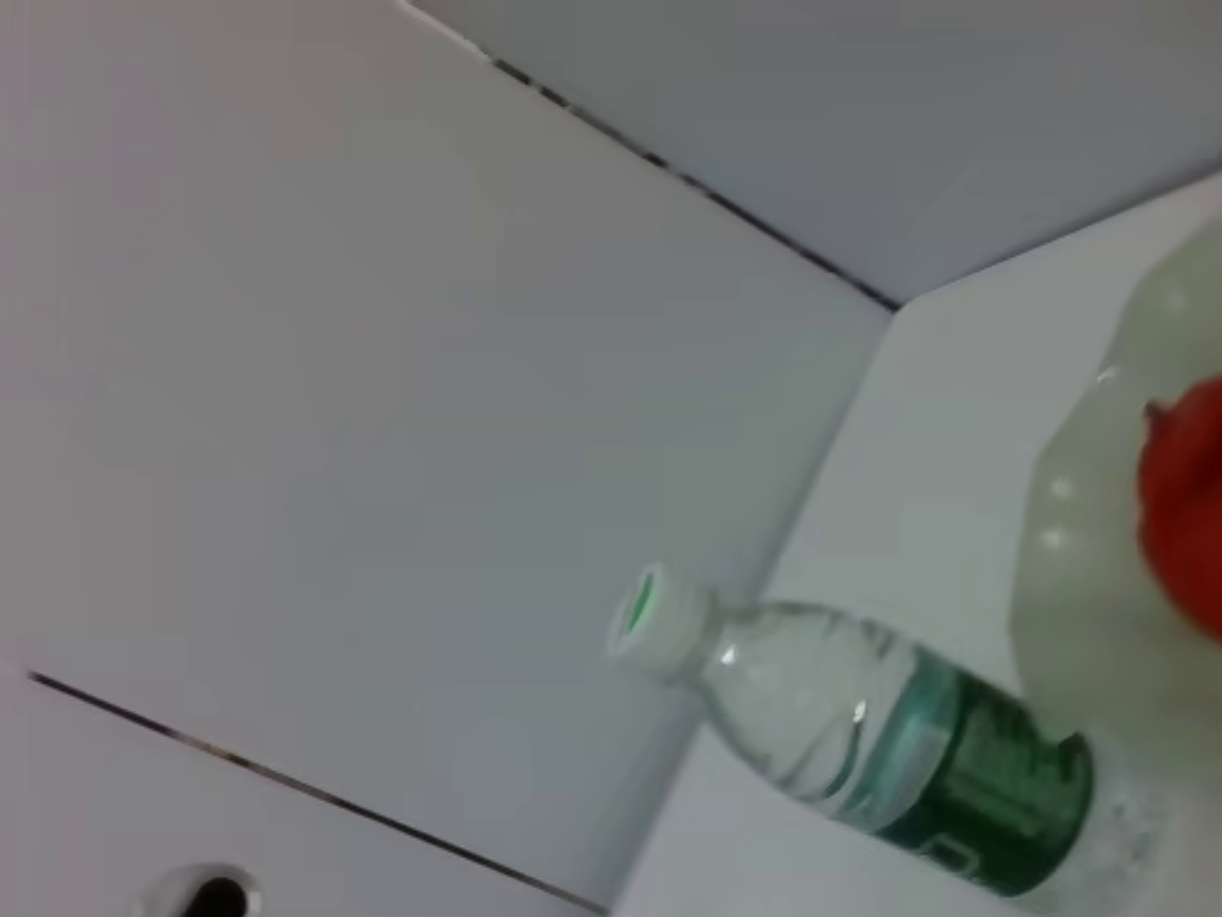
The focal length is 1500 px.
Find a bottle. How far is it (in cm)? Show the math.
Location: (848, 717)
Edge pixels: (628, 598), (1135, 874)
Size in the image = √((1135 - 628)² + (874 - 598)²) = 577 px
Physical size ≈ 17.7 cm
Depth = focal length × physical size / size in the image = 1500 × 17.7 / 577 = 46.0 cm
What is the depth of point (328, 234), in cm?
80.5
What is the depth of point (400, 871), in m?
0.843
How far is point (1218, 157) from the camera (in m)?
0.627
